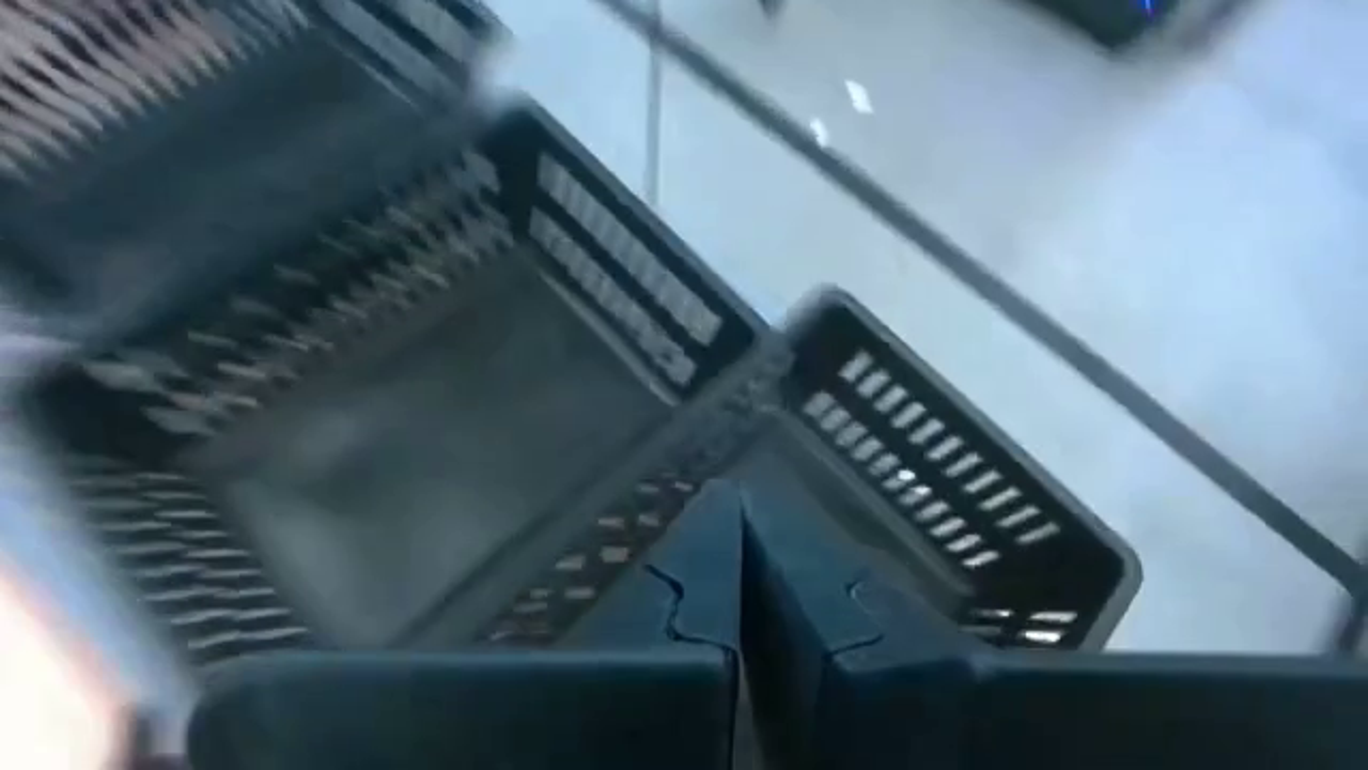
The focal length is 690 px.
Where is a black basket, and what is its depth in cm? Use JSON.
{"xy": [330, 441], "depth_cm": 20.1}
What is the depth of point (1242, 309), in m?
1.578
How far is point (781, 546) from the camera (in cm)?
8.1
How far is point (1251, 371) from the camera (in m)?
1.506
